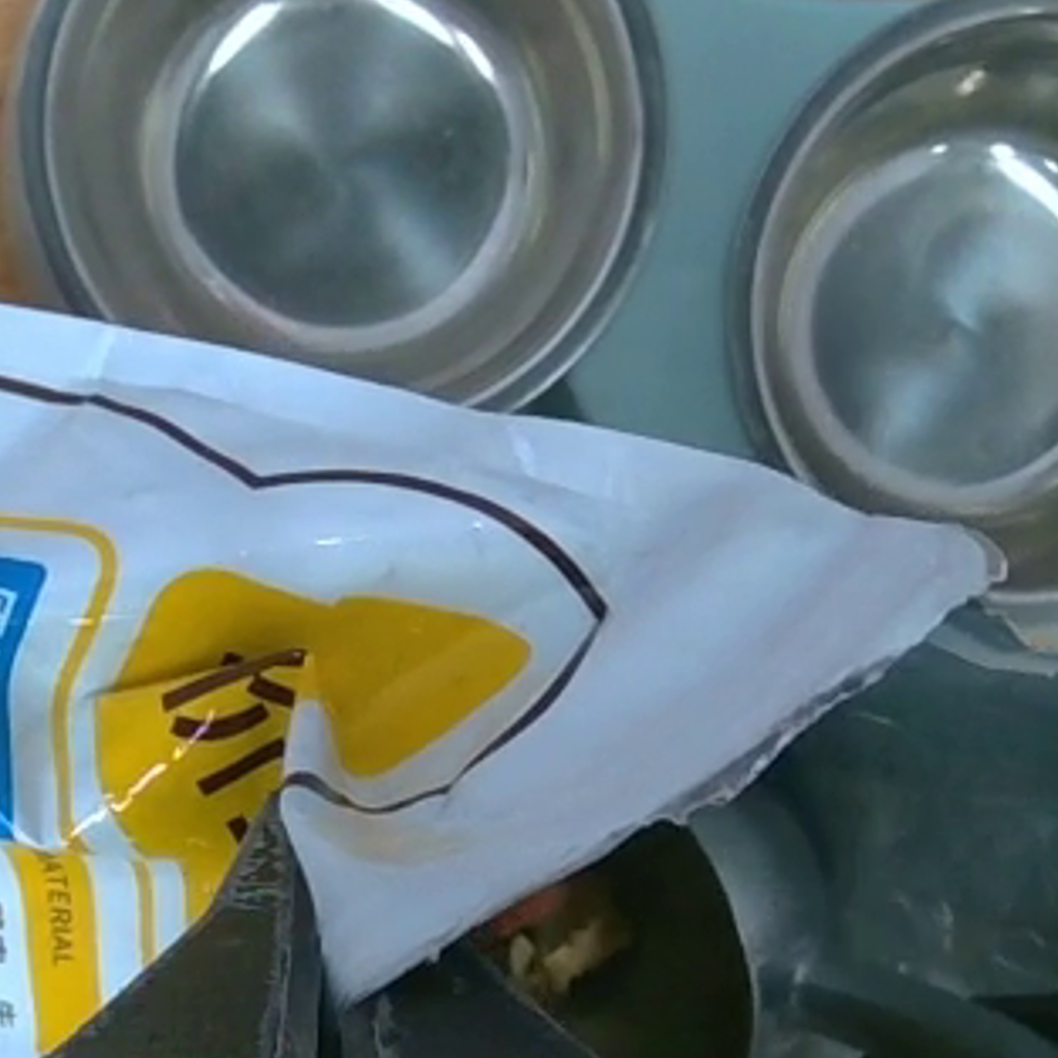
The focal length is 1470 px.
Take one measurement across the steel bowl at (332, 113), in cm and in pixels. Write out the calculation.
Physical size ≈ 12.9 cm
Edge pixels: (38, 16), (654, 160)
Size in pixels = √((654 - 38)² + (160 - 16)²) = 633 px
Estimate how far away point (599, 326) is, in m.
0.305
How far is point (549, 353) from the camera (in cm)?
30.7
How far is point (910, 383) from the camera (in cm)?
34.8
